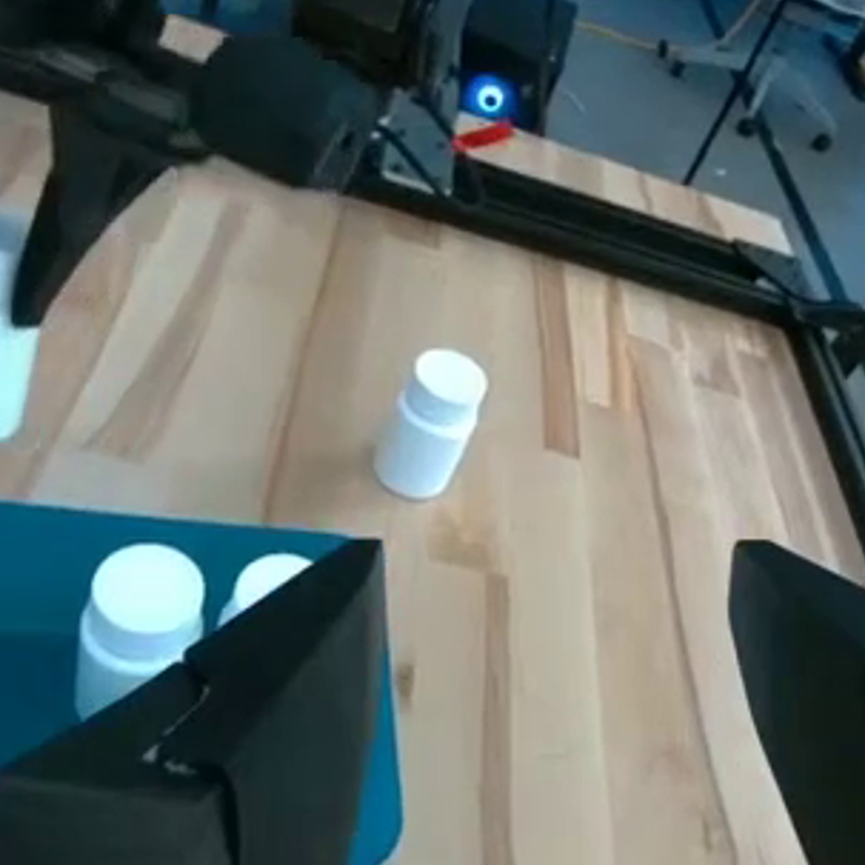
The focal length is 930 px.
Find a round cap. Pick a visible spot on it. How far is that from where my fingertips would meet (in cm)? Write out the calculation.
Where the fingertips would meet: at (581, 590), depth ~ 10.9 cm
Round cap: at (144, 620), depth ~ 30.0 cm
Forward = object depth - fingertip depth = 30.0 - 10.9 = 19.1 cm
Right of the fingertips ~ -12.3 cm
Down from the fingertips ~ 4.3 cm
Straight-line distance = sqrt(forward**2 + right**2 + down**2) = sqrt(19.1**2 + (-12.3)**2 + 4.3**2) = 23.1 cm
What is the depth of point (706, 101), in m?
3.543
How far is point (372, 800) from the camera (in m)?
0.289
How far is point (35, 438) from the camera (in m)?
0.422
